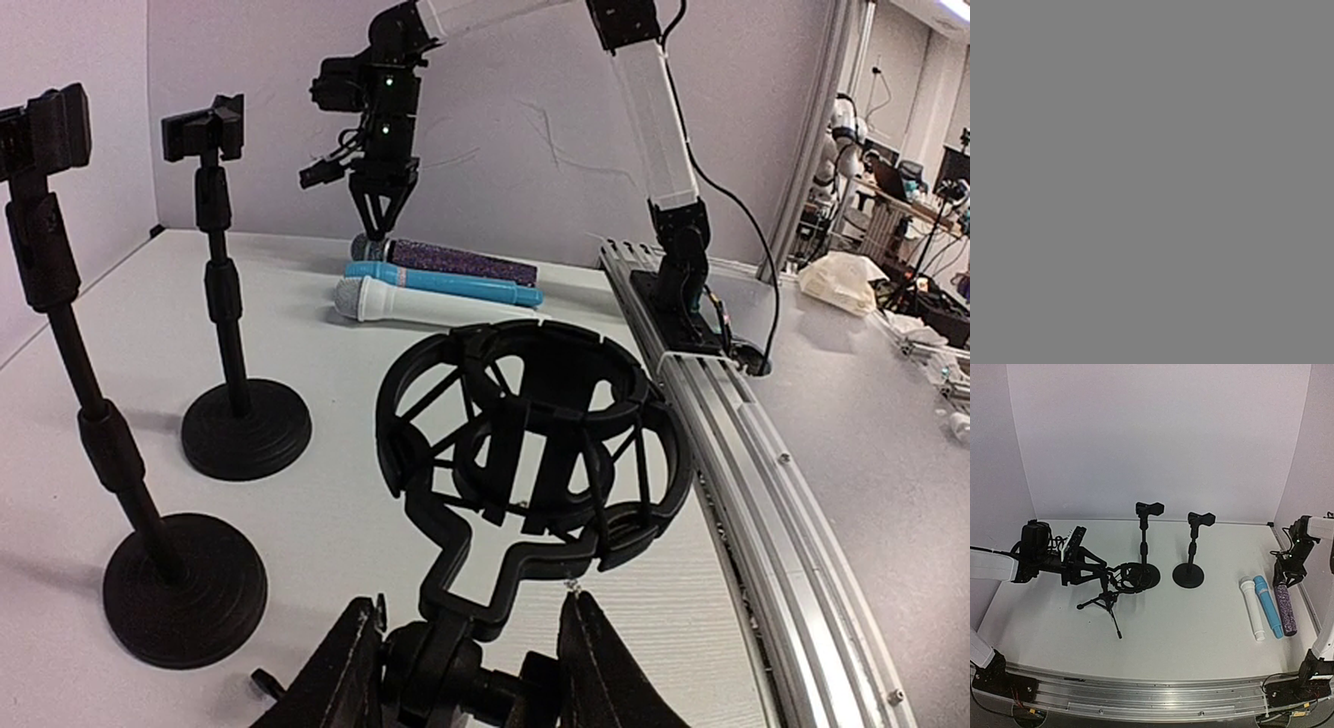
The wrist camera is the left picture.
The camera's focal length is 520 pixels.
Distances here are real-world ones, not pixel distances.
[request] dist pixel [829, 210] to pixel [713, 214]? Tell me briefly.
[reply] Roughly 2188mm.
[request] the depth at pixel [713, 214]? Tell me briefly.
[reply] It's 769mm away.
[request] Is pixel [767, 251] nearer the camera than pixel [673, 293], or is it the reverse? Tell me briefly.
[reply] It's pixel [673, 293].
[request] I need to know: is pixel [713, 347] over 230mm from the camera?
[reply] Yes
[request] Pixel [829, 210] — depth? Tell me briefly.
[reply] Somewhere near 2236mm.
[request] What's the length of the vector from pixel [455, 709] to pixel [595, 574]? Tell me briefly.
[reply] Looks like 280mm.
